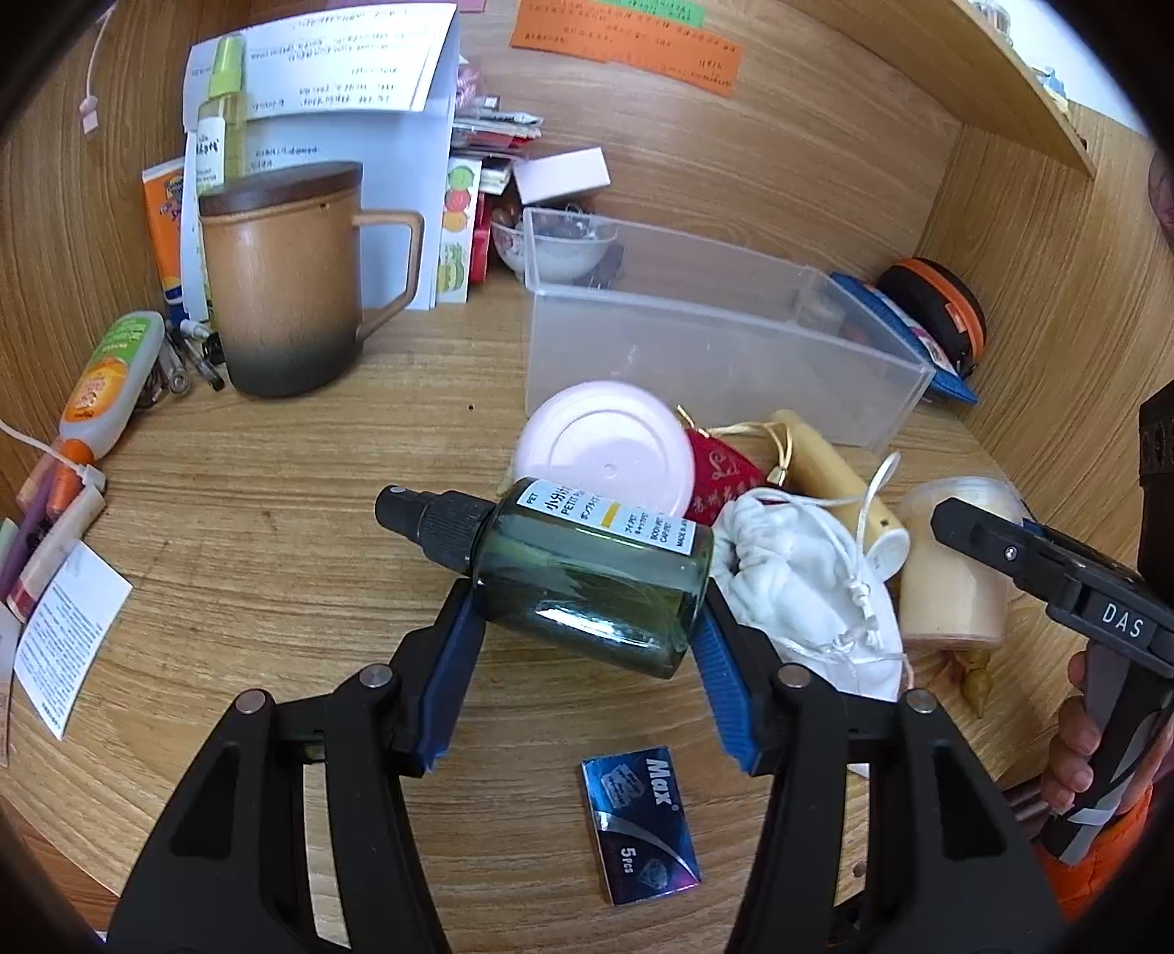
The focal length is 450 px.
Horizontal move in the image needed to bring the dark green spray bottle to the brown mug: left.
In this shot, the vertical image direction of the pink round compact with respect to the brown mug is down.
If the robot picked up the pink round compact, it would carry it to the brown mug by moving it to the left in the frame.
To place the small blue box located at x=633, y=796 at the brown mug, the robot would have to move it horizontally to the left in the image.
